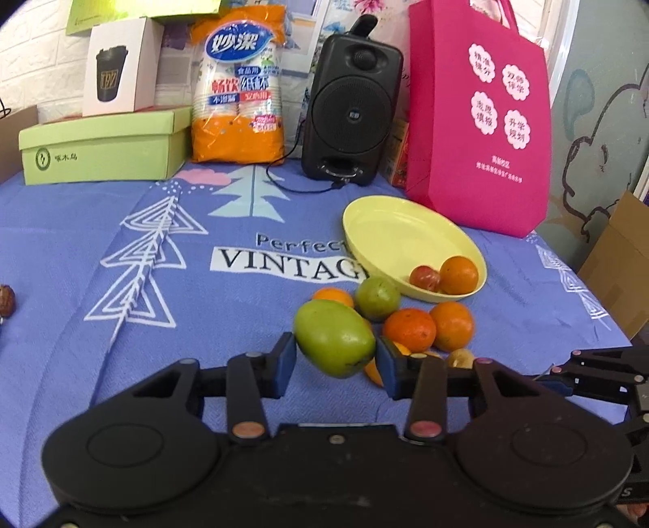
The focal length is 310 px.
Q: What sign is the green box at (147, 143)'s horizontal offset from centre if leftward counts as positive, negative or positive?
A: positive
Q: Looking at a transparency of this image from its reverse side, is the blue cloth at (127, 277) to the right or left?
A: right
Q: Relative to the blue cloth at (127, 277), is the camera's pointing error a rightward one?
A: yes
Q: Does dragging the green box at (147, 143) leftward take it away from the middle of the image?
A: yes
